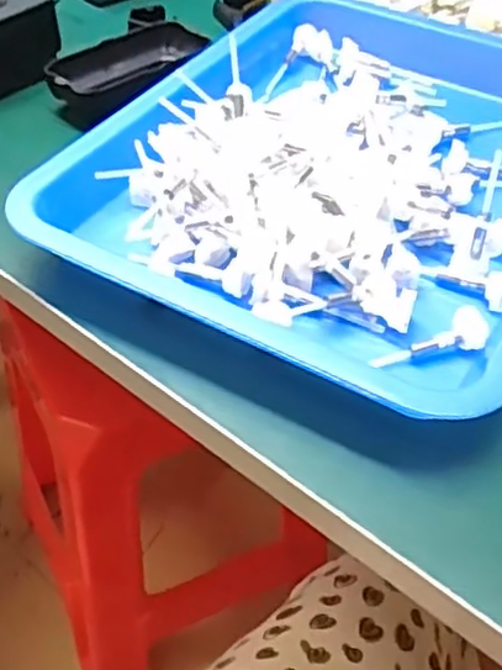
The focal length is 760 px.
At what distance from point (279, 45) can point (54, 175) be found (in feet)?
0.763

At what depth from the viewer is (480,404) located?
304mm

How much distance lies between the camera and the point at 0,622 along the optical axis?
3.317ft

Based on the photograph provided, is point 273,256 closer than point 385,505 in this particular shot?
No

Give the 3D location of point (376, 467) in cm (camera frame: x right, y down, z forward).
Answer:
(5.2, 5.4, 31.1)

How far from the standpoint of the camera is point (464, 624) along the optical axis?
0.271 meters

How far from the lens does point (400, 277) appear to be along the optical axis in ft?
1.257

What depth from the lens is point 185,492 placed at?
1128 millimetres

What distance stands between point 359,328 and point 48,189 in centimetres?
17.4

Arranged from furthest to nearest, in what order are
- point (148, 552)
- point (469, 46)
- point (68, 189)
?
point (148, 552)
point (469, 46)
point (68, 189)

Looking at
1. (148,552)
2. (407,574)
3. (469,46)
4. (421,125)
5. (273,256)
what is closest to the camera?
(407,574)

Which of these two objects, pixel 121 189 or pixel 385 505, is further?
pixel 121 189

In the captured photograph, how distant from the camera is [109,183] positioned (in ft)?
1.403

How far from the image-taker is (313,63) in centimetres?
55.3

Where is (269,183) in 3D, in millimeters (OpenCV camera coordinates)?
(9, -76, 395)

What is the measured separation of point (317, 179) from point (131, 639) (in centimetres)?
67.0

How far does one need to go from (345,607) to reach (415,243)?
0.878ft

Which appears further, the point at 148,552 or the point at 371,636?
the point at 148,552

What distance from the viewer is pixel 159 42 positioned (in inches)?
21.64

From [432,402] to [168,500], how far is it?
86.5 cm

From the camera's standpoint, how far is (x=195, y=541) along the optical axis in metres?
1.140

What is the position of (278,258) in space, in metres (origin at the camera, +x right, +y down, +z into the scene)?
(0.013, -0.036, 0.370)
